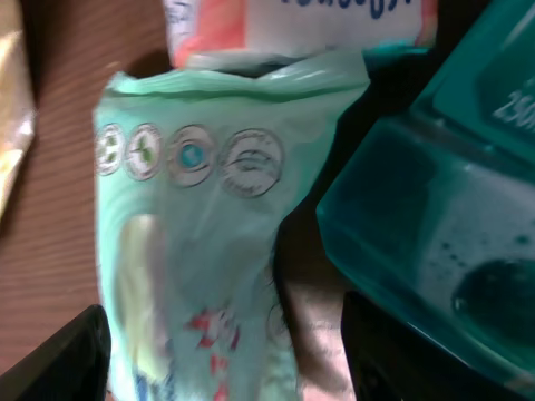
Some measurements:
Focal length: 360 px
Input: What's the remaining forward stroke to the packet at column 232, row 35? Report lengths in inches.
Output: 0.2 inches
Input: For alignment with the blue Listerine bottle at column 447, row 207, how should the TCP move sideways and vertically in the tool frame? Report lengths in inches.
Output: right by 2.1 inches; up by 1.4 inches
Input: To point directly at the packet at column 232, row 35, which way does the arm need to shift in the wrist camera view, upward or downward?
Output: up
Input: wrist view, fingers at the snack bag at column 214, row 138, up or down?
Output: up
Input: How far back from the lens is the snack bag at column 214, row 138? Report lengths in inches.
Output: 3.1 inches
